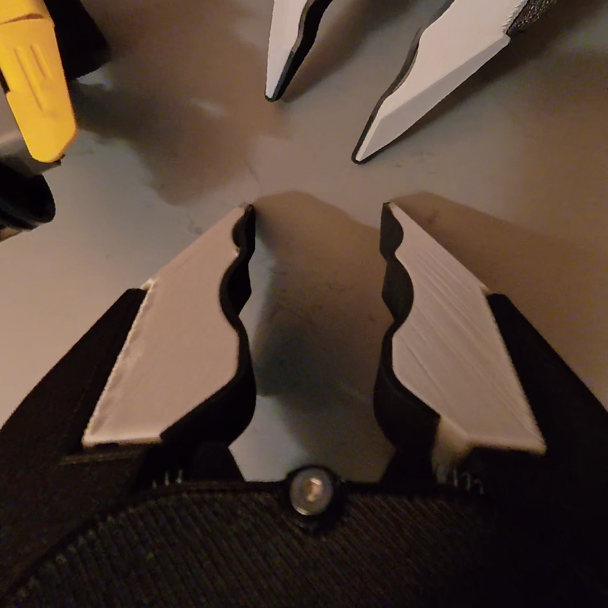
Prompt: Estimate how far from the lens the spot at column 525, row 390 is.
[1] 13 cm
[2] 7 cm
[3] 4 cm
Response: 2

Prompt: How far off is the grey tabletop @ column 528, row 188 from whoever took this picture?
[1] 5 cm
[2] 15 cm
[3] 8 cm
Response: 2

Prompt: Is the spot at column 495, row 211 farther from the camera than the spot at column 180, row 424, or is it the other way around?
[1] the spot at column 495, row 211
[2] the spot at column 180, row 424
Response: 1

Prompt: The spot at column 167, row 163 is how far from the camera?
[1] 16 cm
[2] 10 cm
[3] 6 cm
Response: 1

Prompt: camera to the spot at column 595, row 245 longer than camera to the spot at column 607, row 432?
[1] No
[2] Yes
Response: 2

Prompt: Range to the spot at column 235, row 21?
[1] 11 cm
[2] 16 cm
Response: 2

